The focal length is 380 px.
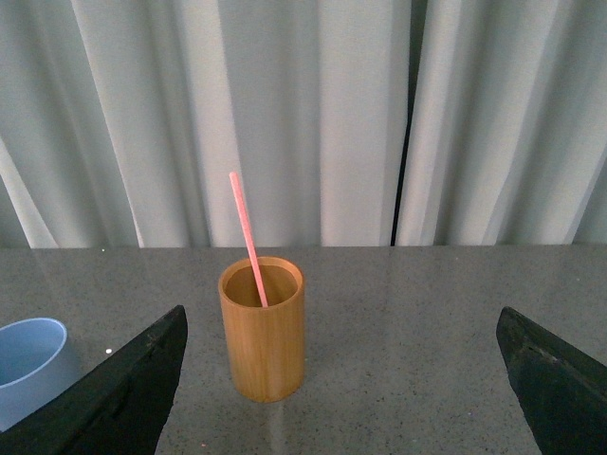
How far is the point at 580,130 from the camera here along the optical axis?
560mm

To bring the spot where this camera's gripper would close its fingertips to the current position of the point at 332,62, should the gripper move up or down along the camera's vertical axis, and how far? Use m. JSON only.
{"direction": "up", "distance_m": 0.248}

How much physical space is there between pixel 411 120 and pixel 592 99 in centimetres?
25.6

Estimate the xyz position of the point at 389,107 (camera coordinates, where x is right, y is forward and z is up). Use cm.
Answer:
(11.8, 52.5, 17.4)

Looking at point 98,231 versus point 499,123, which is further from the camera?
point 98,231

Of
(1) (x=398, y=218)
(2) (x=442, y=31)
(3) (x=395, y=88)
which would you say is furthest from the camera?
(1) (x=398, y=218)

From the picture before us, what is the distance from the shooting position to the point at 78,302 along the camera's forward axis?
526mm

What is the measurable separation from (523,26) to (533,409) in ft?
1.793

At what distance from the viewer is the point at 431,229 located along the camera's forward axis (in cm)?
64.0

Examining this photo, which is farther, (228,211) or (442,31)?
(228,211)

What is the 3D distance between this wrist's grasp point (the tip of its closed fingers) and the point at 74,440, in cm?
6.1

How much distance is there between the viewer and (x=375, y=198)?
60.2 cm

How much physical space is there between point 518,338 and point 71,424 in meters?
0.094

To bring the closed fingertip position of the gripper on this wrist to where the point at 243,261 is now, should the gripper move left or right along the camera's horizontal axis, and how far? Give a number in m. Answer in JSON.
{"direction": "left", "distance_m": 0.069}

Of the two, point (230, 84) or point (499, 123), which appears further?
point (499, 123)

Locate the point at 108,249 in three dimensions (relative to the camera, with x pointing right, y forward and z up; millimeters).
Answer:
(-334, 642, -30)

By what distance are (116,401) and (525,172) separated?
2.288 feet

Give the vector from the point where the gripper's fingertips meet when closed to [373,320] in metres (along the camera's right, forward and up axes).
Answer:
(0.082, 0.390, -0.093)

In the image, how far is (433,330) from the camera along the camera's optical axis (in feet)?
1.556

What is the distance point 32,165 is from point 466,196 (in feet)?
2.249

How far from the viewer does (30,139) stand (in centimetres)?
54.8

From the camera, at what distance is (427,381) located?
40.8 centimetres

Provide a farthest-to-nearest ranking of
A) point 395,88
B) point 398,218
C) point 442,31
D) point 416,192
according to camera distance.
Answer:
point 398,218
point 416,192
point 395,88
point 442,31

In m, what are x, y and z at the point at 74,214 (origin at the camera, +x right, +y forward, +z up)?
(-0.387, 0.630, 0.029)

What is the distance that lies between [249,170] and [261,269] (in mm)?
228

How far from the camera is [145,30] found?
0.491 m

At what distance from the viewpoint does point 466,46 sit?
49.9cm
